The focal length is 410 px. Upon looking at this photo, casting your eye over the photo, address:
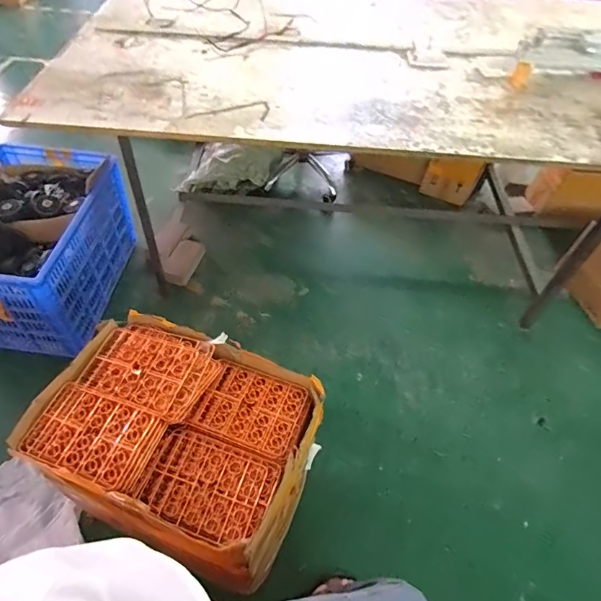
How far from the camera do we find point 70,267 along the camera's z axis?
1.251m

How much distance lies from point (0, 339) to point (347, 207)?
1417 mm

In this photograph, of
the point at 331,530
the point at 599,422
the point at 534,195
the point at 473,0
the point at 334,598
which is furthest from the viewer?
the point at 534,195

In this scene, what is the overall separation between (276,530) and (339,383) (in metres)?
0.629

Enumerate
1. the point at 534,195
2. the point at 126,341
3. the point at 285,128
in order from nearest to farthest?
the point at 126,341 → the point at 285,128 → the point at 534,195

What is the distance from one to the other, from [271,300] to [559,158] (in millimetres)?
951

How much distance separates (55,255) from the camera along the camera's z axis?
117.0 centimetres

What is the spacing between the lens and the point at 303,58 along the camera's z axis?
1.242 m

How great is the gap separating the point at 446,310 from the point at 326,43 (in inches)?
38.04

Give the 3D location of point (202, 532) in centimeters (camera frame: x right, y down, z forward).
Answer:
(-18.3, 43.2, 72.3)

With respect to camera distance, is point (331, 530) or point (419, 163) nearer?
point (331, 530)

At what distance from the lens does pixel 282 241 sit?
1.657m

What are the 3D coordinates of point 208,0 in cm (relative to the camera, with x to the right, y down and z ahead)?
(-29.7, -94.0, 137.8)

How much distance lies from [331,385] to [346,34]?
110.6 cm

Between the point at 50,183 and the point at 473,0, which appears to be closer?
the point at 50,183

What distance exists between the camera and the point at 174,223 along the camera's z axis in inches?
64.18

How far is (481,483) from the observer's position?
3.926 ft

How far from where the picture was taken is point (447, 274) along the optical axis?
168.3 cm

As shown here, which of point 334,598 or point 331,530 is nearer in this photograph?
point 334,598

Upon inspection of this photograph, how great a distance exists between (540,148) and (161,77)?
0.942m

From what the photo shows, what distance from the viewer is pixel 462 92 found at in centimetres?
118.0

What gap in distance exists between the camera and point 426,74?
1234 mm

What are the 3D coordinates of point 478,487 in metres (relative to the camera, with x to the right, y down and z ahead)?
(0.501, 0.535, 1.189)
